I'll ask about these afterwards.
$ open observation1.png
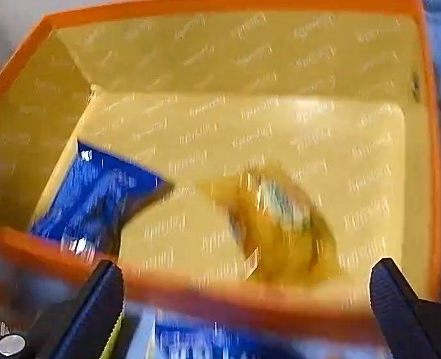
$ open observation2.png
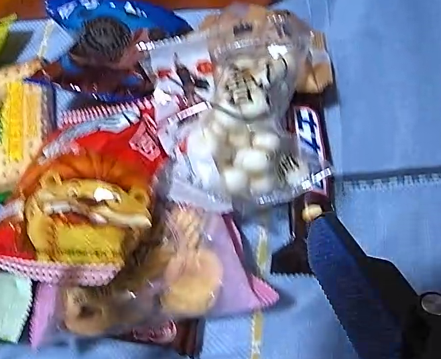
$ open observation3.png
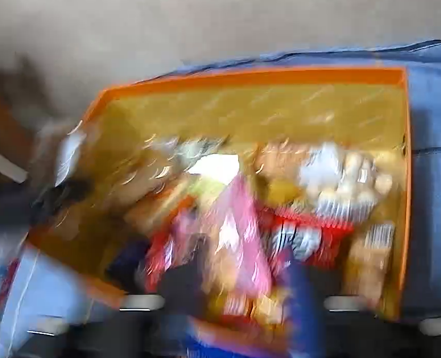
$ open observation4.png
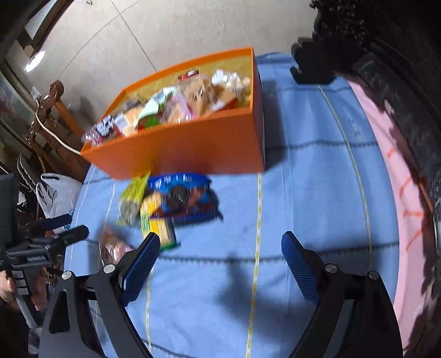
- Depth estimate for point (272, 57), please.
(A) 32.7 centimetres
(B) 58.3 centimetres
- (A) 32.7 centimetres
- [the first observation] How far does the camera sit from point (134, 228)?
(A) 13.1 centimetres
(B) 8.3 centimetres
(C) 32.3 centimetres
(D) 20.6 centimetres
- (C) 32.3 centimetres
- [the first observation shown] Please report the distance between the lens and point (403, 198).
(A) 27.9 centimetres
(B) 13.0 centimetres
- (A) 27.9 centimetres
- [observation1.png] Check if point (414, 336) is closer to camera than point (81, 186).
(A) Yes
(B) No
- (A) Yes
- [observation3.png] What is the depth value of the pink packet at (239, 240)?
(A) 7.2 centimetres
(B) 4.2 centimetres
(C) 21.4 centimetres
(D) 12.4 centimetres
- (C) 21.4 centimetres
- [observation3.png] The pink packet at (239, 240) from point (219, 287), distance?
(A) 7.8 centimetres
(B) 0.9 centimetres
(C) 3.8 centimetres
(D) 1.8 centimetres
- (C) 3.8 centimetres
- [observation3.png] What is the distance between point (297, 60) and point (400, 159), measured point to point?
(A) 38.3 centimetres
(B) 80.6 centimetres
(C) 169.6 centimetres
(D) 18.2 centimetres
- (D) 18.2 centimetres
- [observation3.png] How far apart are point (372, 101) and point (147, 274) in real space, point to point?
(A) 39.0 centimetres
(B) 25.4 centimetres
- (B) 25.4 centimetres
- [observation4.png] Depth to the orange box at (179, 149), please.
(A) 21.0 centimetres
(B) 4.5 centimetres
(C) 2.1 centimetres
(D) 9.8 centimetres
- (A) 21.0 centimetres
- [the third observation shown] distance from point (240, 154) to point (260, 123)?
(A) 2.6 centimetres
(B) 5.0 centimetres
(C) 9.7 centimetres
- (B) 5.0 centimetres
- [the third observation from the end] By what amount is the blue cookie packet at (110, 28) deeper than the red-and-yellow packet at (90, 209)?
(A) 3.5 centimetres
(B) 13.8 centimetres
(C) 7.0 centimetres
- (A) 3.5 centimetres
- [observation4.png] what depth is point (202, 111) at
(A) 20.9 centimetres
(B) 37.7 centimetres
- (A) 20.9 centimetres
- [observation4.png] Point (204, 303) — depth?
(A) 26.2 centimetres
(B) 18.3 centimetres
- (B) 18.3 centimetres
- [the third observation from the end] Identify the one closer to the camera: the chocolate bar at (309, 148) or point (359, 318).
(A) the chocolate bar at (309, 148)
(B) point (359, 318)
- (B) point (359, 318)
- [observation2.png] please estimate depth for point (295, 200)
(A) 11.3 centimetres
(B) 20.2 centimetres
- (B) 20.2 centimetres
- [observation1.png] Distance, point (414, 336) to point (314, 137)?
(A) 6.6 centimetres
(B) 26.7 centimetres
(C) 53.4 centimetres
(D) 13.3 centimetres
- (B) 26.7 centimetres
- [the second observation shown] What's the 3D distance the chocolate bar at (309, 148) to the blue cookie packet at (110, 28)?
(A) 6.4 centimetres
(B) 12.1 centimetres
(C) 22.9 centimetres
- (B) 12.1 centimetres
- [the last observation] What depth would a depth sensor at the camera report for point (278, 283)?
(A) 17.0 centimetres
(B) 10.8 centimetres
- (A) 17.0 centimetres
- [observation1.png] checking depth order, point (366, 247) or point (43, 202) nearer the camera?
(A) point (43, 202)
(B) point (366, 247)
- (B) point (366, 247)
